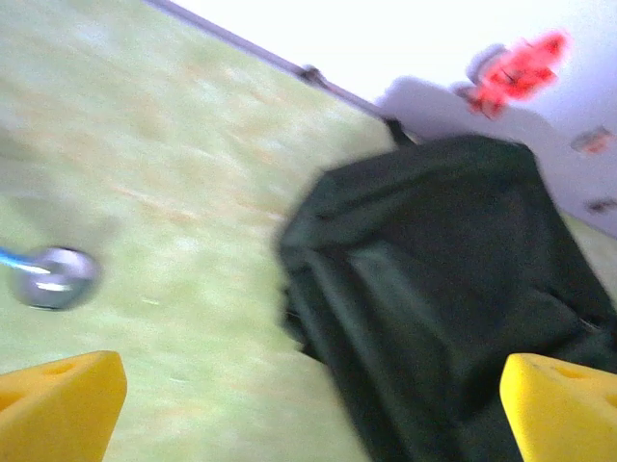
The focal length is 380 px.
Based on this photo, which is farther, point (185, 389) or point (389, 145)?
point (389, 145)

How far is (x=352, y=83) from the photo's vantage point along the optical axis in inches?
18.42

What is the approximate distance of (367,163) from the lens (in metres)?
0.32

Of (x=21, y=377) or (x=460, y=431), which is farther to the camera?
(x=460, y=431)

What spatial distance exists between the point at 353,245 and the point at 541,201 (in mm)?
219

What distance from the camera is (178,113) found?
1.179ft

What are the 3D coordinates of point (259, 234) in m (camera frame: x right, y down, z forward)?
(-0.044, 0.003, 0.343)

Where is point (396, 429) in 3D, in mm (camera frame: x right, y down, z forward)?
(64, 144, 272)

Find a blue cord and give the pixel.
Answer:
(13,258)

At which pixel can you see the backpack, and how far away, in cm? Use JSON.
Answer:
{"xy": [454, 289], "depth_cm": 28.9}

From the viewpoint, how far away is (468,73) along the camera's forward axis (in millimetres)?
432

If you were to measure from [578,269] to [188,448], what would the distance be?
0.38m

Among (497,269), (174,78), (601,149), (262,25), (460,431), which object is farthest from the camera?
(601,149)

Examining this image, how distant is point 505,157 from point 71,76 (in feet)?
1.37

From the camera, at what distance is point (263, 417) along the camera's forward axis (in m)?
0.28

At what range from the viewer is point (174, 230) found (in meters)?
0.31

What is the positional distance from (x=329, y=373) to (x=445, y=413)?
96mm

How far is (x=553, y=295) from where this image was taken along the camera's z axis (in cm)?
33.9

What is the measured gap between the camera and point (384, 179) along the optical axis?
317 mm
